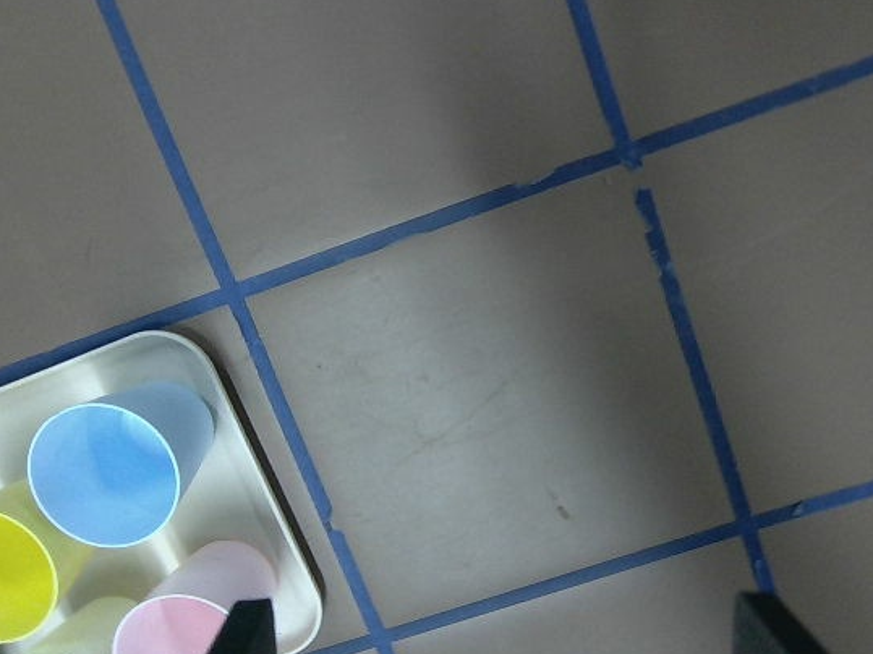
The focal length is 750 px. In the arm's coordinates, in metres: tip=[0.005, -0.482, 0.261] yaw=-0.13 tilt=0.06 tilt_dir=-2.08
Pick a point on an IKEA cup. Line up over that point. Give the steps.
IKEA cup: pixel (115, 460)
Going straight down, the gripper lands at: (477, 357)
Offset right in the image ~ -0.210 m
Offset up in the image ~ -0.052 m
Image right, in the arm's axes = (cos(yaw), sin(yaw)) = (cos(-0.13), sin(-0.13)) = (0.992, -0.130)
Image up, in the arm's axes = (-sin(yaw), cos(yaw)) = (0.130, 0.992)
Move = offset right * image right + offset up * image up = -0.210 * (0.992, -0.130) + (-0.052) * (0.130, 0.992) = (-0.215, -0.024) m
Goal = tip + move = (0.005, -0.482) + (-0.215, -0.024) = (-0.210, -0.506) m
Distance to move = sqrt((-0.215)**2 + (-0.024)**2) = 0.216 m
Already lined up (within 0.02 m)? 0.216 >= 0.02, so no
